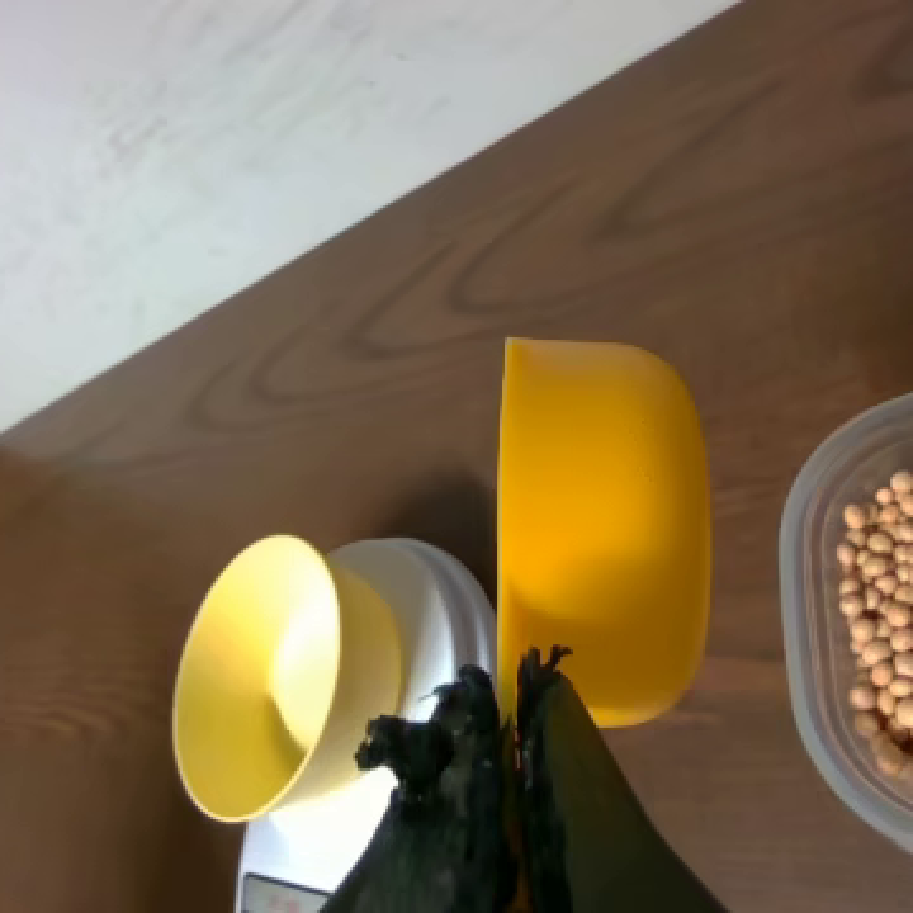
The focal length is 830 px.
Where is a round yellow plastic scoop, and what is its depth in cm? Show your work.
Position in the image: (602, 447)
Edges: (500, 533), (708, 533)
Apparent span = 708 - 500 = 208 px
Actual span: about 3.0 cm
Depth = focal length * actual span / apparent span = 830 * 3.0 / 208 = 12.0 cm
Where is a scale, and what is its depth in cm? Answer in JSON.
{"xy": [303, 838], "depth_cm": 37.9}
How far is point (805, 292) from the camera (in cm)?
33.4
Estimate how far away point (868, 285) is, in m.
0.32
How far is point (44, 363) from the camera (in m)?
0.82
